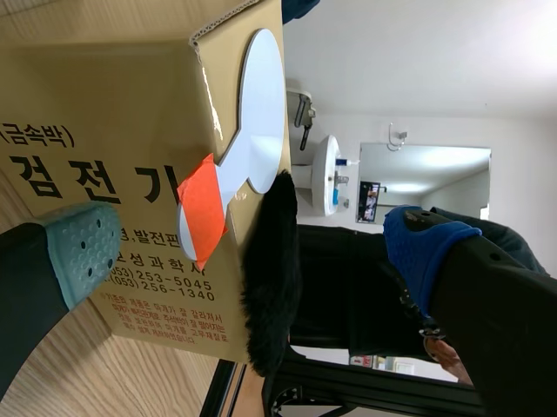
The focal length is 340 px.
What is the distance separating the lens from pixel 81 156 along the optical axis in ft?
0.406

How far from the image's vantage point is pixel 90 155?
0.401 ft

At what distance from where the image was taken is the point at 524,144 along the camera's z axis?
2.305 meters

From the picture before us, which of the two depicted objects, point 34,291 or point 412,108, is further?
point 412,108

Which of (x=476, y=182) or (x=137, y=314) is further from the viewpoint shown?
(x=476, y=182)

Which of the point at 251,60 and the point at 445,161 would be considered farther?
the point at 445,161

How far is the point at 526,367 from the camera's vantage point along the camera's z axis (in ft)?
0.211

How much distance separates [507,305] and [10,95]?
15.7 centimetres

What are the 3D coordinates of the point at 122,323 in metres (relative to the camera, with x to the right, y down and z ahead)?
(-0.098, 0.071, 0.205)

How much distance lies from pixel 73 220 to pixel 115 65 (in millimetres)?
46

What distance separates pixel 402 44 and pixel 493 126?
1.160 meters

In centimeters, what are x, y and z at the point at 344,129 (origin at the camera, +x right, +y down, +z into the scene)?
(46.6, -59.7, 262.0)

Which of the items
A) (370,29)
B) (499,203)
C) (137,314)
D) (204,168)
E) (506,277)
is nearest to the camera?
(506,277)

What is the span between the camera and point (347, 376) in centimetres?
74.0

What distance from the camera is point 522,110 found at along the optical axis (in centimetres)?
216.8

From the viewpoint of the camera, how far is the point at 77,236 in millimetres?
92

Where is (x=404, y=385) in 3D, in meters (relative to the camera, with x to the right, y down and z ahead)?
(0.256, 0.381, 0.716)

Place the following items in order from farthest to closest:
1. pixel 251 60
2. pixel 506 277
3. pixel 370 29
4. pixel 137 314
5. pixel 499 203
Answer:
pixel 499 203, pixel 370 29, pixel 137 314, pixel 251 60, pixel 506 277

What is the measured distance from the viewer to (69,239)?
0.293ft

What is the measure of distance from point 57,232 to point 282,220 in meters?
0.096

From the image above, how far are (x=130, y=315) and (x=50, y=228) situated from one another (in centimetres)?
12.9

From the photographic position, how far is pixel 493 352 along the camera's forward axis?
0.239 ft

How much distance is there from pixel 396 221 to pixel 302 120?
235.4 cm
